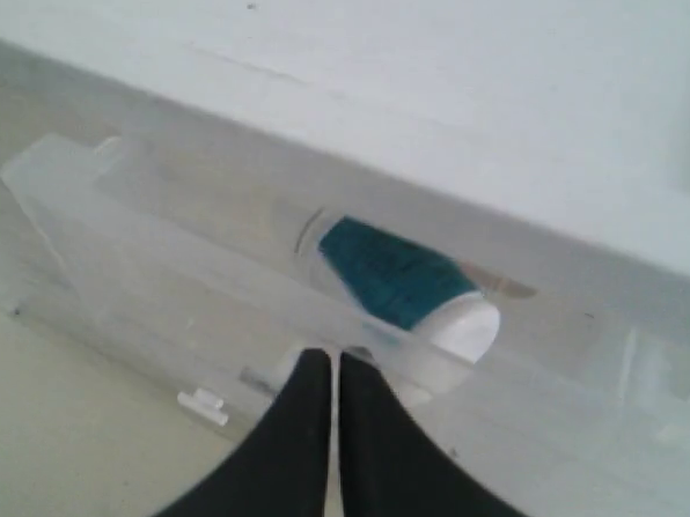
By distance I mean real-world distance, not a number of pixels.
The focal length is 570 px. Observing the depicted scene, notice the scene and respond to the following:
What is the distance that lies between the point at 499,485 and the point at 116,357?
0.766ft

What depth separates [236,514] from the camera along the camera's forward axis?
6.4 cm

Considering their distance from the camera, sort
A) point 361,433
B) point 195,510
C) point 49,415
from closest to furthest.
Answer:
point 195,510
point 361,433
point 49,415

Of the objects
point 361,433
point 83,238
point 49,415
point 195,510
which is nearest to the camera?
point 195,510

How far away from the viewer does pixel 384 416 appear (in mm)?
89

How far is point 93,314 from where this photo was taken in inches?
12.76

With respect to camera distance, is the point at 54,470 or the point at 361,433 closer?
the point at 361,433

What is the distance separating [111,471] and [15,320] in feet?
0.43

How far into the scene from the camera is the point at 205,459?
0.32m

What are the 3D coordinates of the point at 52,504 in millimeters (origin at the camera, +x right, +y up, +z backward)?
(-154, -130, -308)

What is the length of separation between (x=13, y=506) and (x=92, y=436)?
49mm

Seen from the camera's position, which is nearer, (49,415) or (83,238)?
(83,238)

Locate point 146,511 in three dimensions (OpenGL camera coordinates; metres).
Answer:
(-0.104, -0.132, -0.306)

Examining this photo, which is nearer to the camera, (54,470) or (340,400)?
(340,400)

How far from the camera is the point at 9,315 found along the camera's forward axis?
381 millimetres

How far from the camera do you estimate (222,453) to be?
323 millimetres

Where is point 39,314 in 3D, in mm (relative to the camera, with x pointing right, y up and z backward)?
(-197, -36, -372)

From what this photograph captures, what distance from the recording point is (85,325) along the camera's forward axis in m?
0.35

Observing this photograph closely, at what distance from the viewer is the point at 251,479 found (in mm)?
71

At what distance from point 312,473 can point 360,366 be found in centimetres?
3.4

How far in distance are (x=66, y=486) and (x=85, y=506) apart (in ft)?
0.05

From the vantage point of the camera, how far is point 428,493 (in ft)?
0.23

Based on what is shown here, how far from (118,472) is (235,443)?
6.4 cm
